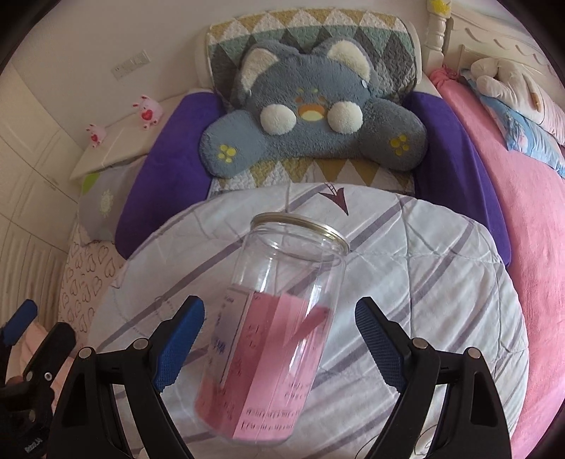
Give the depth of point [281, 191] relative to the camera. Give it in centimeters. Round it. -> I'd say 20 cm.
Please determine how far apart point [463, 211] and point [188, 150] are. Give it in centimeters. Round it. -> Around 67 cm, point to point.
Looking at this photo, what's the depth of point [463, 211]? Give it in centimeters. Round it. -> About 31 cm from the camera.
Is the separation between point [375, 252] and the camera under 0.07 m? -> no
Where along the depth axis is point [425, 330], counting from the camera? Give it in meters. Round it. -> Maybe 0.13 m.
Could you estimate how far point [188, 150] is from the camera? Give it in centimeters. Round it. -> Maybe 51 cm.
